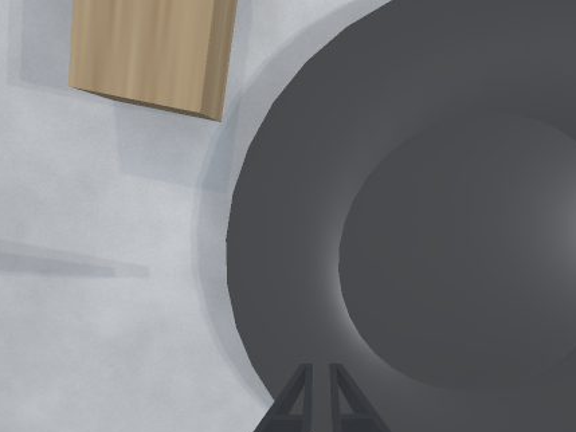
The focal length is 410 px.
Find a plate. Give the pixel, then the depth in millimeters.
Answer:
[496,226], 168 millimeters

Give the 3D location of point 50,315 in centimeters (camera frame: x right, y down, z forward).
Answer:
(-10.6, 4.6, 19.3)

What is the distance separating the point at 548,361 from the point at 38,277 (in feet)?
0.762

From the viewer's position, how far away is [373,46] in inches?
6.14

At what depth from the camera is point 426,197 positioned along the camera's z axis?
16.9 cm

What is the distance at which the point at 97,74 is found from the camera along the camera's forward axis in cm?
14.8

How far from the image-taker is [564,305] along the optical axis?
0.169m

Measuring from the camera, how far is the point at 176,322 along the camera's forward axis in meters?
0.189

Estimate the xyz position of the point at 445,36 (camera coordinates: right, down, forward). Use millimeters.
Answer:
(59, -65, 154)

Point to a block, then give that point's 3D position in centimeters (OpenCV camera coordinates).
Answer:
[156, 19], at (-4.1, -6.2, 14.4)

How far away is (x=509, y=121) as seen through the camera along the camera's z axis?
0.534ft

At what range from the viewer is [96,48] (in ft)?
0.483

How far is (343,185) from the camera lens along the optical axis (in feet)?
0.554
